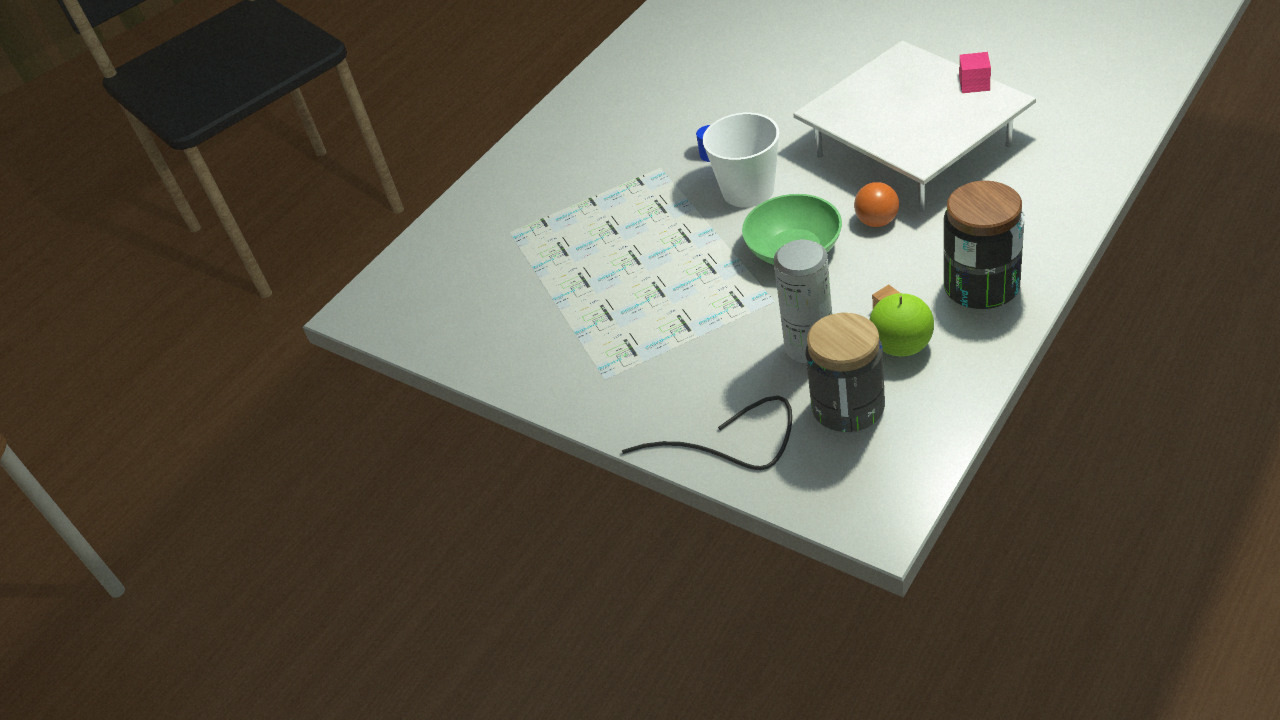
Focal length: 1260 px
Q: How far into the scene is the jar at pixel <845, 372>, counting from the camera?
1: 2.39 m
2: 0.59 m
3: 1.19 m
4: 0.30 m
A: 3: 1.19 m
Q: How far does the ball at pixel <876, 204> sit from point <631, 351>?
1: 1.41 m
2: 0.32 m
3: 0.15 m
4: 0.68 m
A: 2: 0.32 m
Q: Quick one: depth of the block at pixel <974, 72>?
1: 0.69 m
2: 0.32 m
3: 0.15 m
4: 1.47 m
A: 4: 1.47 m
Q: How far into the scene is point <606, 364>, counting from the camera?
1: 1.38 m
2: 0.96 m
3: 1.97 m
A: 1: 1.38 m
Q: Does the gap between the lens and the ball at pixel <876, 204> exceed 1.8 m?
1: Yes
2: No
A: 2: No
Q: Depth of point <677, 246> from the viewer?
1: 10.30 m
2: 2.84 m
3: 5.41 m
4: 1.49 m
A: 4: 1.49 m
